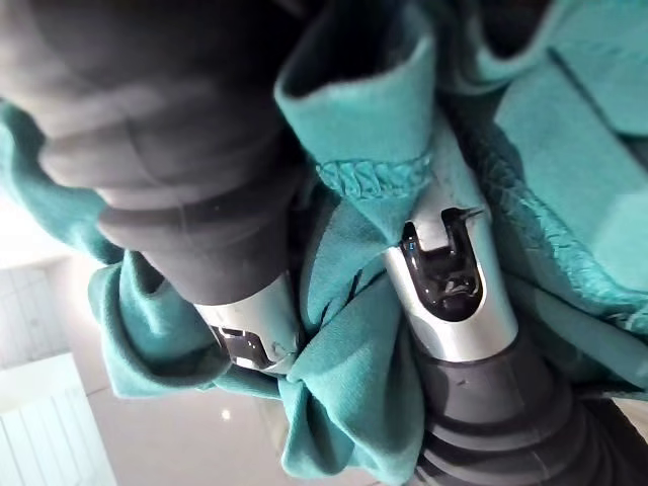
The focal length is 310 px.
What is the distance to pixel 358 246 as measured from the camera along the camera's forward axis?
63mm

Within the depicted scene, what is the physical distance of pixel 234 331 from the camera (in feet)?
0.25

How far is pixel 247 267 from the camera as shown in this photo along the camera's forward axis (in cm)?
6.8

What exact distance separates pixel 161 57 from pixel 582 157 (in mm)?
79

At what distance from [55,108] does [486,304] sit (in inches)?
3.24

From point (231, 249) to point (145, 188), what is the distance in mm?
19

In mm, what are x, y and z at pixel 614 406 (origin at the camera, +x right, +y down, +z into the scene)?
(93, 48, 93)

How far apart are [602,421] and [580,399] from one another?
0.076 feet

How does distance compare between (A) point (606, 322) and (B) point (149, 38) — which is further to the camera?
(A) point (606, 322)

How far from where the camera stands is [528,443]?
0.221 ft

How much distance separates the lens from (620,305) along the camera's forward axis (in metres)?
0.07

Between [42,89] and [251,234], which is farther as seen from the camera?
[251,234]

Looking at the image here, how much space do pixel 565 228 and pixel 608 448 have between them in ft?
0.27

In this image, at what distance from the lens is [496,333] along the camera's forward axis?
0.07 metres

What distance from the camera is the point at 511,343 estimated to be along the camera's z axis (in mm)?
66

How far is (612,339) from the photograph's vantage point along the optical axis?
72mm

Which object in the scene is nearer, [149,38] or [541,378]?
[149,38]

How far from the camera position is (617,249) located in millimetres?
65

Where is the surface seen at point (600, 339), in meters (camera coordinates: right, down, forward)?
(0.069, 0.021, 0.073)

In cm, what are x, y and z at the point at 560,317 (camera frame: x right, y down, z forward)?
(6.2, 1.6, 7.7)

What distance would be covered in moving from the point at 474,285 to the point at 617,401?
75 millimetres
